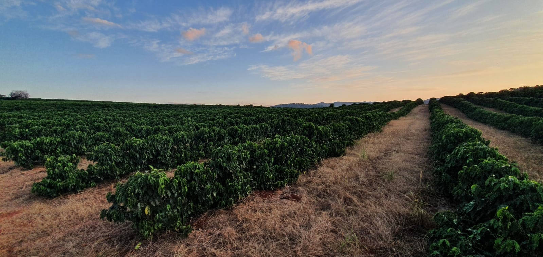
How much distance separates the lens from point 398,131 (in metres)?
17.1

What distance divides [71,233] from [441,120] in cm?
1895

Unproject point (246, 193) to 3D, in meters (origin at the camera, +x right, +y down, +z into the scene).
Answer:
(-0.70, 1.82, 5.62)

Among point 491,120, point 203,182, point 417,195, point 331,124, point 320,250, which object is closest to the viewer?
point 320,250

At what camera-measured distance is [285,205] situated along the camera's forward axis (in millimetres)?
5164

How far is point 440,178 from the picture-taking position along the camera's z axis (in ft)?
18.8

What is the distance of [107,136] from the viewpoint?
1058cm

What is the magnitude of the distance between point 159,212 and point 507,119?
2453 centimetres

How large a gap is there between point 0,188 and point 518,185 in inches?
530

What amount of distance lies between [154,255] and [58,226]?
295cm

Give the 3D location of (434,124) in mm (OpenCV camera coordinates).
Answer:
(12991, -312, 15922)

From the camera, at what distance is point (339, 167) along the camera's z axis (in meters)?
7.71

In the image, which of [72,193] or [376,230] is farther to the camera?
[72,193]

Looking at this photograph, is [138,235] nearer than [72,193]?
Yes

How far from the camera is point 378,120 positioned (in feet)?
59.4

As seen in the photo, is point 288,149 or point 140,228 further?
point 288,149

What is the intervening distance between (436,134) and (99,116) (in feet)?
104

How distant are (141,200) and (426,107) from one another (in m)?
77.9

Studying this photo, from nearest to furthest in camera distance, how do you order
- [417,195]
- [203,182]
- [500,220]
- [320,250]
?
[500,220]
[320,250]
[203,182]
[417,195]

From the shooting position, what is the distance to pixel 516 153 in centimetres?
950

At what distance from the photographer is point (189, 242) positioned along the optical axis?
3.92 m

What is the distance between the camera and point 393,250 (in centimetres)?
362

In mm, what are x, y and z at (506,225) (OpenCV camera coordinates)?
(3007, 1251, 2555)
